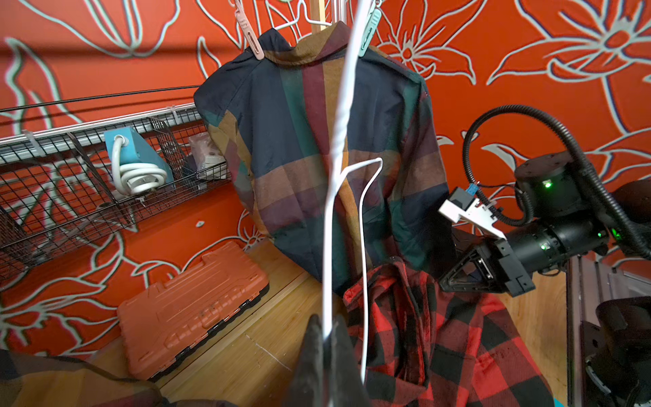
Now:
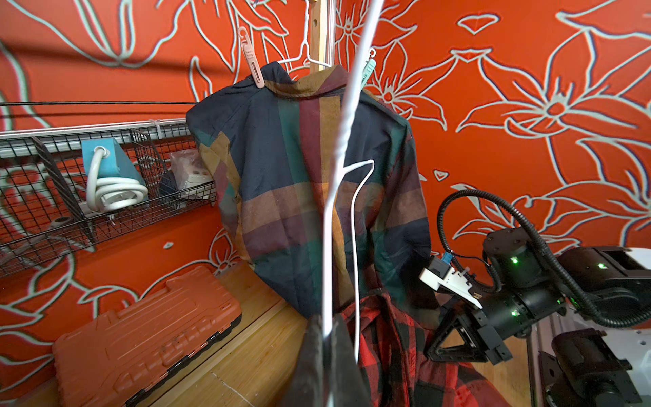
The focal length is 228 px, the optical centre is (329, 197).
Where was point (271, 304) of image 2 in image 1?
[296, 274]
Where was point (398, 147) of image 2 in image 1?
[413, 108]
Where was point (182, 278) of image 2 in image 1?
[215, 253]
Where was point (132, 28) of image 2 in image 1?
[138, 16]
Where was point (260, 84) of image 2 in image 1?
[260, 56]
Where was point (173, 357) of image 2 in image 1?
[211, 320]
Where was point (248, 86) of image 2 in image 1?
[248, 60]
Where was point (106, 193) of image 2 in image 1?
[130, 178]
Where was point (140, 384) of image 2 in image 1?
[185, 342]
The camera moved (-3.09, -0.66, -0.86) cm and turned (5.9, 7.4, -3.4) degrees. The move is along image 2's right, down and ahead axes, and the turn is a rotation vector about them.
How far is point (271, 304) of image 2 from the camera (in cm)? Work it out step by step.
Same point in image 1: (296, 274)
Lens distortion: small, but non-square pixels can throw off triangulation
Depth by eye ≈ 56.8 cm
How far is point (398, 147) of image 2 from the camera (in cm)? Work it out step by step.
Same point in image 1: (413, 108)
Lens distortion: small, but non-square pixels can throw off triangulation
Depth by eye ≈ 41.8 cm
